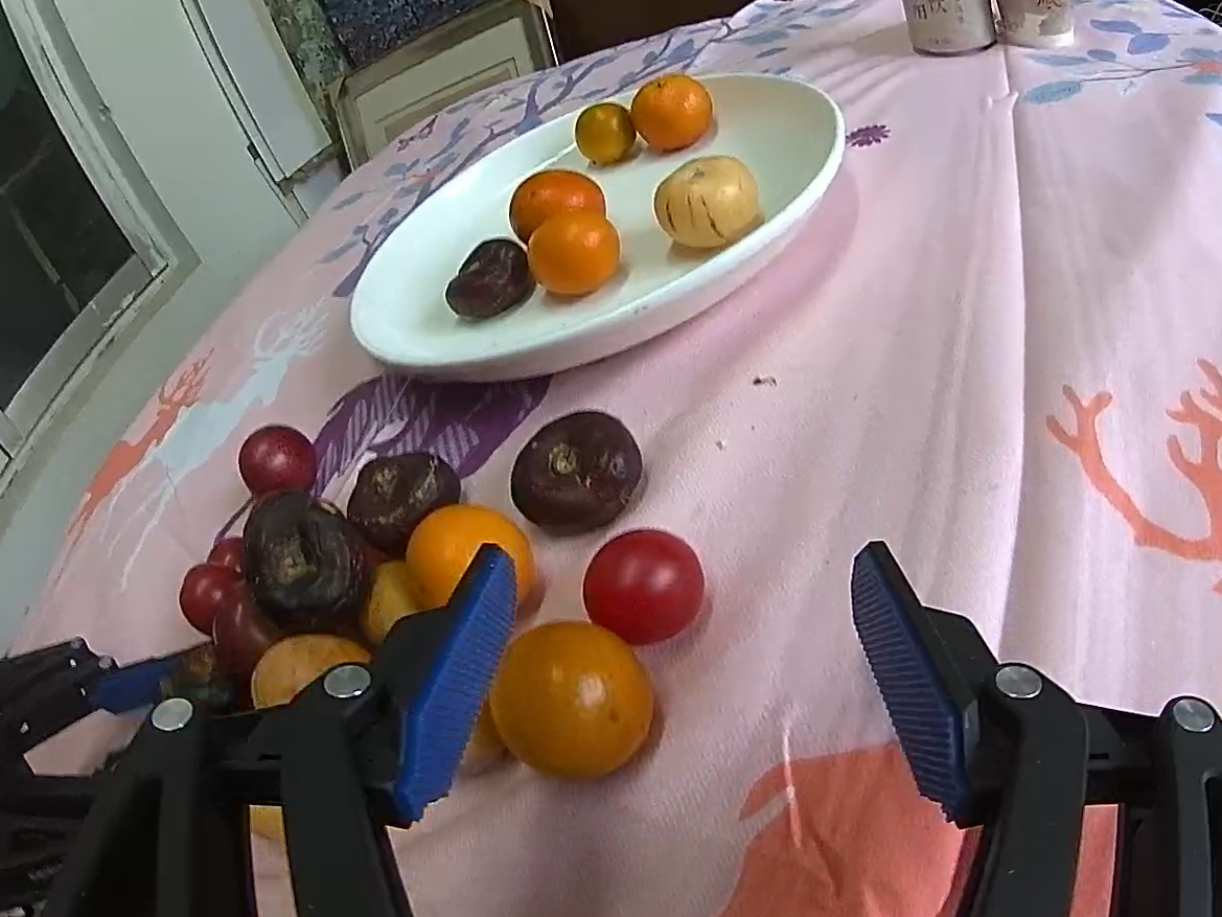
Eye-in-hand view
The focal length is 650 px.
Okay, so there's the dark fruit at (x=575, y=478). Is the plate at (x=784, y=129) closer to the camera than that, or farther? farther
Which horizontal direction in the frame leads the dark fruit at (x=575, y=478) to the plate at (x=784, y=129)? right
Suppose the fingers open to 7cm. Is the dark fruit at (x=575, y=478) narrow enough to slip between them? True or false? true
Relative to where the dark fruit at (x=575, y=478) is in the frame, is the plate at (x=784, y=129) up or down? up
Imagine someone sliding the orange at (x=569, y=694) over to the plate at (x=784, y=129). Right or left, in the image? right
